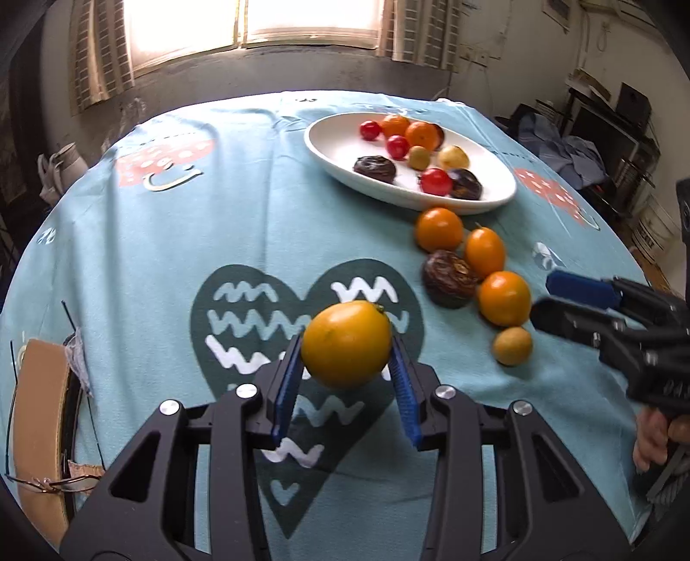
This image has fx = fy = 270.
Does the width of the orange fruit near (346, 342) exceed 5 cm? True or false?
False.
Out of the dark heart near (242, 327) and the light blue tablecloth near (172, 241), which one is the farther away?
The light blue tablecloth.
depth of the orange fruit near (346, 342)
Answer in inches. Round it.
4 in.
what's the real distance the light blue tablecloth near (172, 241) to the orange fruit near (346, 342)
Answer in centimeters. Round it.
17 cm.
